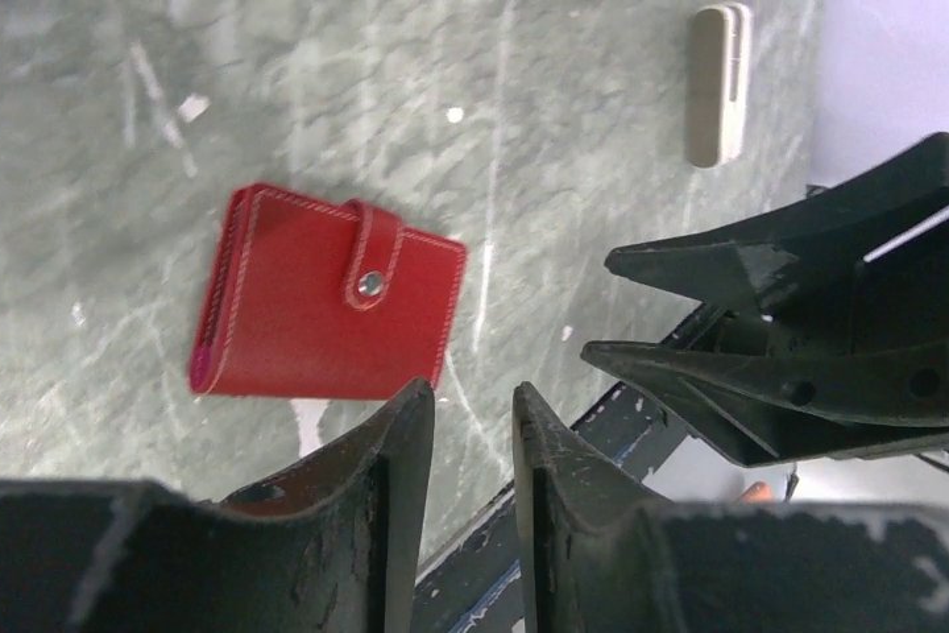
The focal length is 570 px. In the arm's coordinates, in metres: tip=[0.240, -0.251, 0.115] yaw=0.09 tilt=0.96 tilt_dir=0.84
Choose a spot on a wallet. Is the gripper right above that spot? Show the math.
Wallet: pixel (331, 296)
Where the gripper would land: (300, 314)
Gap right in the picture ≈ 0.012 m
Gap up in the picture ≈ 0.005 m
Picture right, in the arm's axes = (cos(yaw), sin(yaw)) = (cos(0.09), sin(0.09)) = (0.996, 0.090)
Picture up, in the arm's axes = (-sin(yaw), cos(yaw)) = (-0.090, 0.996)
Move = gap right × picture right + gap up × picture up = 0.012 × (0.996, 0.090) + 0.005 × (-0.090, 0.996) = (0.012, 0.006) m
Goal = tip + move = (0.240, -0.251) + (0.012, 0.006) = (0.252, -0.245) m
Length of the move = √(0.012² + 0.006²) = 0.013 m
Lined up (within 0.02 m)? 0.013 < 0.02, so yes
